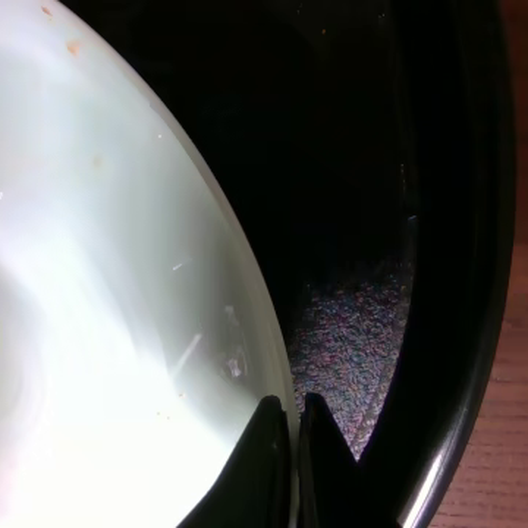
<question>Left or right of the claw is the plate at (43, 264)?</question>
<answer>Left.</answer>
<question>What distance along the pointing axis separates the jaws from the plate at (43, 264)? [centimeters]</question>
<answer>3.2 cm.</answer>
<question>In the end effector frame, what up/down move lines me up with the plate at (43, 264)? [centimeters]</question>
<answer>Up 2.3 cm.</answer>
